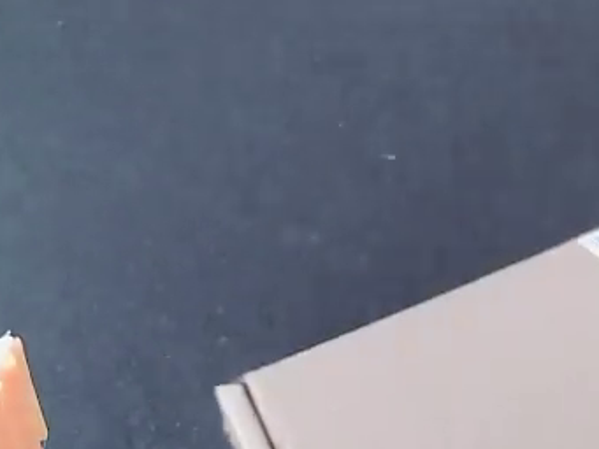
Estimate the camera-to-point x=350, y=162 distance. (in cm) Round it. approx. 36 cm
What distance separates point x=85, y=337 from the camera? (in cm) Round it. approx. 33 cm
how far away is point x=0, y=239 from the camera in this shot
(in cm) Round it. approx. 34 cm
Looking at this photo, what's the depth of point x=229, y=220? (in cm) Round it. approx. 35 cm
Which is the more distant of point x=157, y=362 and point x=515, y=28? point x=515, y=28
